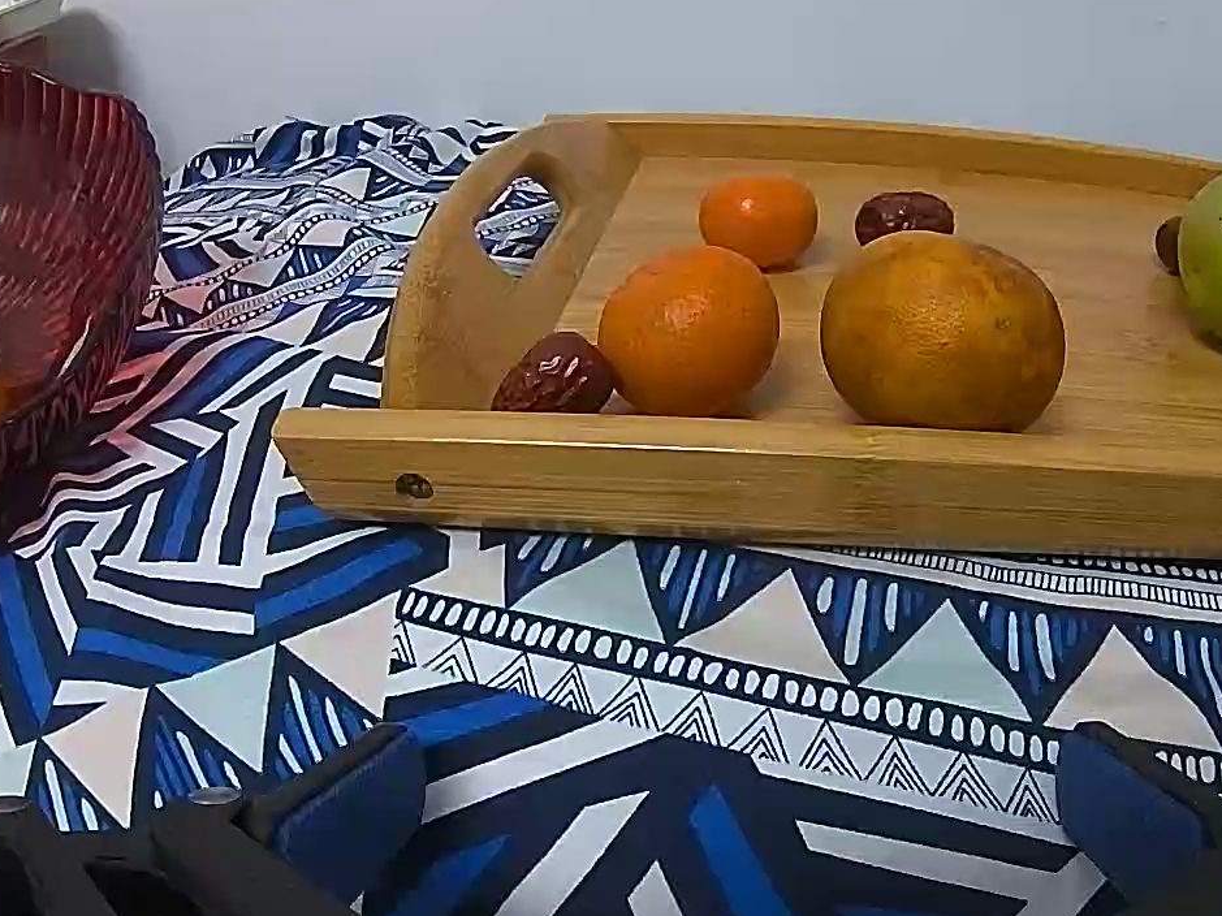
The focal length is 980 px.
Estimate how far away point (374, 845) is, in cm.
11.9
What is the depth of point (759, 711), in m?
0.164
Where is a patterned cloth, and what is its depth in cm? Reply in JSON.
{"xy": [711, 772], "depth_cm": 15.5}
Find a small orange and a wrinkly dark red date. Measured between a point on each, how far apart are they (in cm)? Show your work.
Small orange: pixel (689, 331), depth ≈ 20.0 cm
Wrinkly dark red date: pixel (558, 372), depth ≈ 19.5 cm
Gap across the image ≈ 2.8 cm
Depth gap = 20.0 - 19.5 = 0.5 cm
Total distance = sqrt(gap across the image^2 + depth gap^2) = sqrt(2.8^2 + 0.5^2) = 2.8 cm
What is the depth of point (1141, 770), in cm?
11.1
